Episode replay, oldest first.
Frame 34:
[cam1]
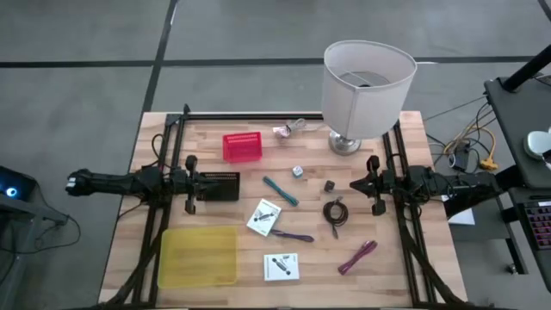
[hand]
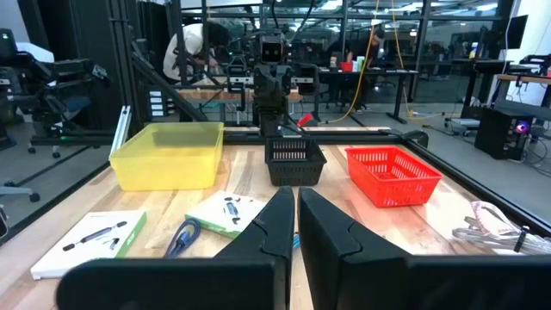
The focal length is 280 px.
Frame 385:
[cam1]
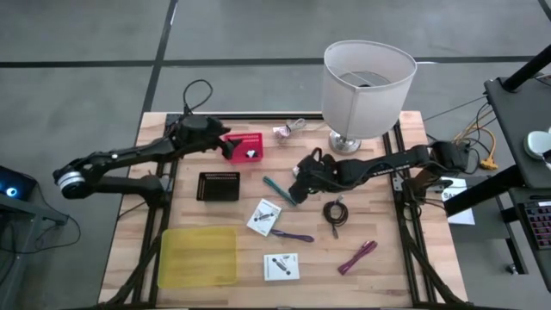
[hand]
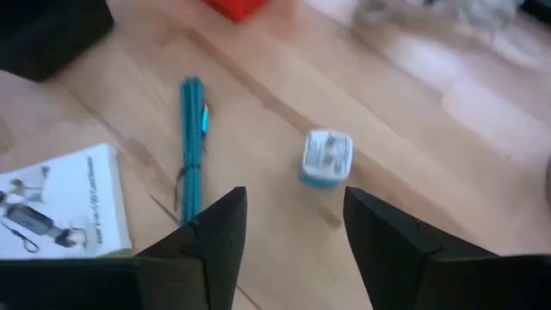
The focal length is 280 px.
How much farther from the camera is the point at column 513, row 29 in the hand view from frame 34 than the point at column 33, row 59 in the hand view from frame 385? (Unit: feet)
10.4 feet
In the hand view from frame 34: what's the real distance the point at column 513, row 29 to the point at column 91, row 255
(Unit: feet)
15.4 feet
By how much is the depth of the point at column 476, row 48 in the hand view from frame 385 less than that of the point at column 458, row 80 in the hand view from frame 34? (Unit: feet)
13.9 feet
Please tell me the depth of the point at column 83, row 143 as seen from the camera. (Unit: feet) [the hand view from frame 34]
2.5 feet
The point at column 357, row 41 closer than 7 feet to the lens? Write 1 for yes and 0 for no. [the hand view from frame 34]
0
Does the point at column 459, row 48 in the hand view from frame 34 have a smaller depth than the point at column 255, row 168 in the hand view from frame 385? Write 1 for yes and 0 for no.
0
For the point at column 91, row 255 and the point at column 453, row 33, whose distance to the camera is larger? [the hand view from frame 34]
the point at column 453, row 33
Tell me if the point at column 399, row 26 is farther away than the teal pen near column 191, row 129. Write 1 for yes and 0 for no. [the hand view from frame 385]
1
